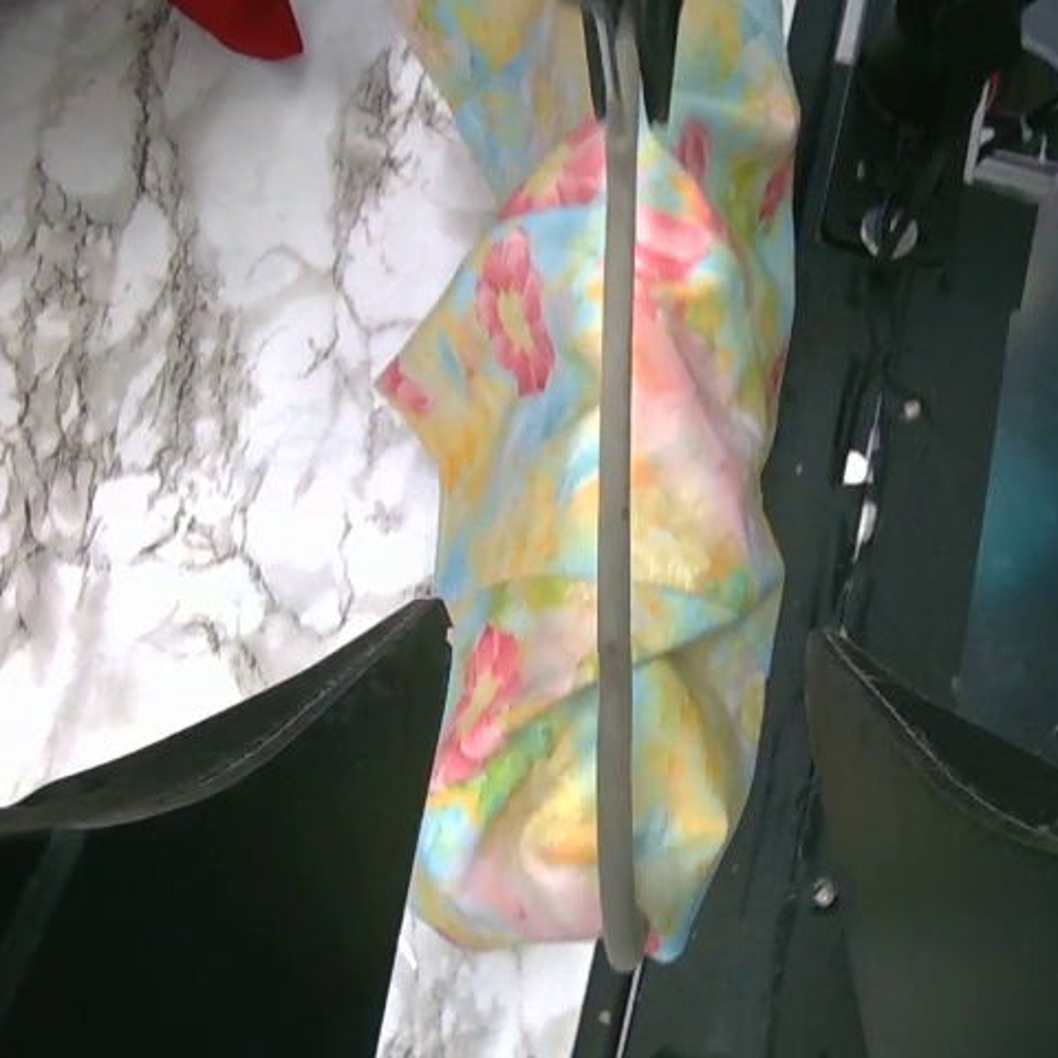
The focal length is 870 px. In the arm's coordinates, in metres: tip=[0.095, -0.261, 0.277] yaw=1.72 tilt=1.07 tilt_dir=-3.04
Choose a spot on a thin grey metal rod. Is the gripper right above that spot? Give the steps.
Thin grey metal rod: at (622, 126)
Spot straight below the gripper: (611, 667)
Gap right in the image ≈ 0.001 m
Gap up in the image ≈ 0.126 m
Image right, in the arm's axes = (cos(yaw), sin(yaw)) = (cos(1.72), sin(1.72)) = (-0.149, 0.989)
Image up, in the arm's axes = (-sin(yaw), cos(yaw)) = (-0.989, -0.149)
Move = gap right × image right + gap up × image up = 0.001 × (-0.149, 0.989) + 0.126 × (-0.989, -0.149) = (-0.125, -0.018) m
Goal = tip + move = (0.095, -0.261) + (-0.125, -0.018) = (-0.030, -0.279) m
Length of the move = √((-0.125)² + (-0.018)²) = 0.126 m
Lined up (within 0.02 m)? 0.126 ≥ 0.02, so no
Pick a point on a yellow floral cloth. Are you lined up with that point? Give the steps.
Yellow floral cloth: at (497, 380)
Spot straight below the gripper: (611, 667)
Gap right in the image ≈ -0.038 m
Gap up in the image ≈ 0.099 m
Image right, in the arm's axes = (cos(yaw), sin(yaw)) = (cos(1.72), sin(1.72)) = (-0.149, 0.989)
Image up, in the arm's axes = (-sin(yaw), cos(yaw)) = (-0.989, -0.149)
Move = gap right × image right + gap up × image up = -0.038 × (-0.149, 0.989) + 0.099 × (-0.989, -0.149) = (-0.092, -0.052) m
Goal = tip + move = (0.095, -0.261) + (-0.092, -0.052) = (0.003, -0.313) m
Length of the move = √((-0.092)² + (-0.052)²) = 0.106 m
Lined up (within 0.02 m)? 0.106 ≥ 0.02, so no
